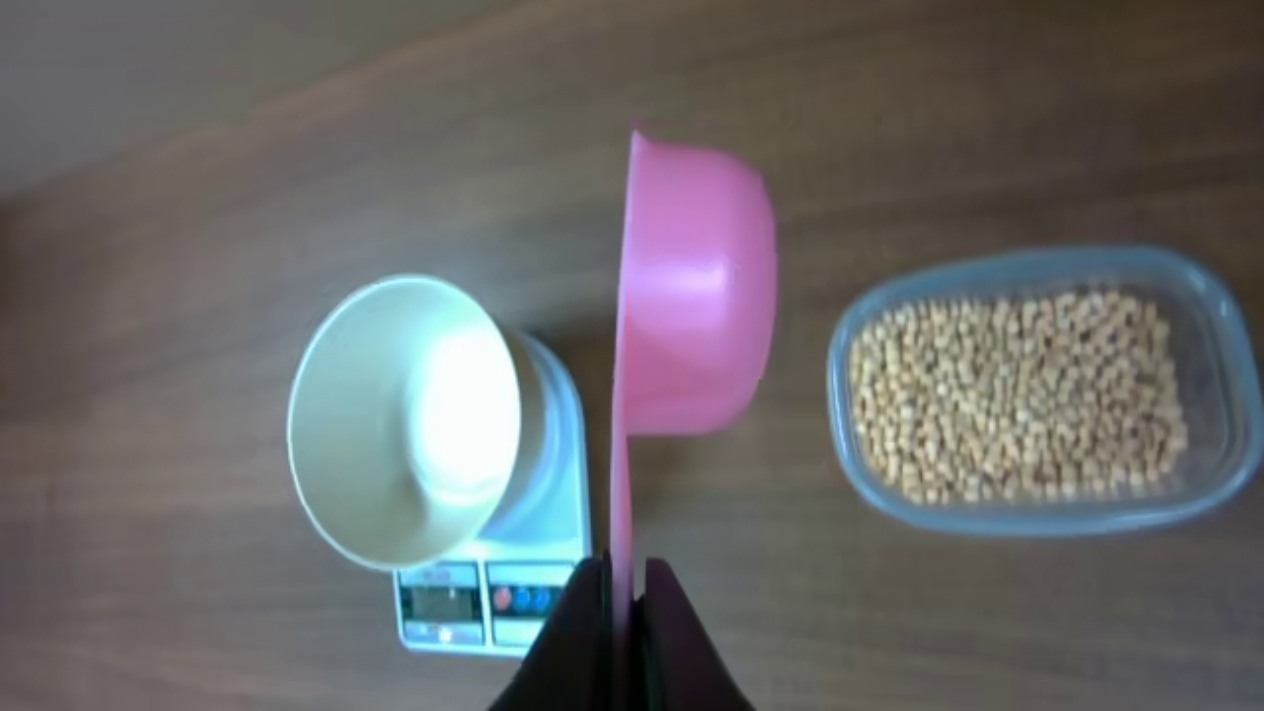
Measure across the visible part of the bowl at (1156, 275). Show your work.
Actual size ≈ 12.2 cm
Opposite edges: (1033, 252), (1057, 535)
Apparent size = sqrt((1057 - 1033)^2 + (535 - 252)^2) = 284 px
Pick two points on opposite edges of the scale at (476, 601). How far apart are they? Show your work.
Actual size ≈ 19.8 cm
Opposite edges: (447, 652), (577, 395)
Apparent size = sqrt((577 - 447)^2 + (652 - 395)^2) = 288 px
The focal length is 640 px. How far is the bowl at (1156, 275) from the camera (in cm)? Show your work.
Depth = focal length * actual size / apparent size = 640 * 12.2 / 284 = 27.5 cm
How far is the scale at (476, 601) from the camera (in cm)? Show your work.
Depth = focal length * actual size / apparent size = 640 * 19.8 / 288 = 44.0 cm
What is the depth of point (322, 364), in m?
0.40
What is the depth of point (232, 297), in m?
0.59
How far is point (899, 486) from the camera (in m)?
0.30
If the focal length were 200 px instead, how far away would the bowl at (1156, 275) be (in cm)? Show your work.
Depth = focal length * actual size / apparent size = 200 * 12.2 / 284 = 8.6 cm
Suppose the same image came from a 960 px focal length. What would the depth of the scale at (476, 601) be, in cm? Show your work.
Depth = focal length * actual size / apparent size = 960 * 19.8 / 288 = 66.0 cm
